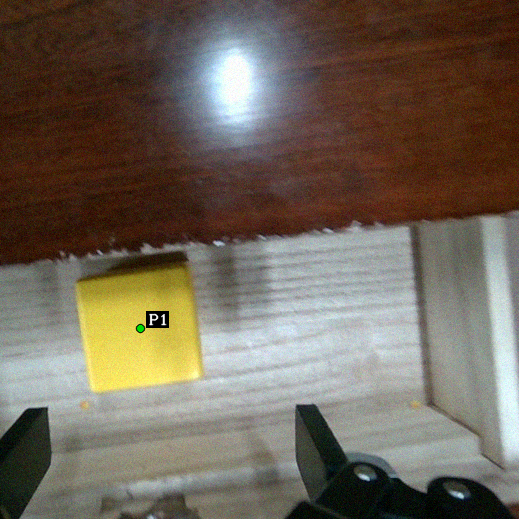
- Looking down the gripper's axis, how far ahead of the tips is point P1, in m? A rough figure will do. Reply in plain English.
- 0.02m along the approach axis.
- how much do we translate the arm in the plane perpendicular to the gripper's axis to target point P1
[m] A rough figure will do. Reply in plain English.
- I'd say 0.01m to the left and 0.03m up.
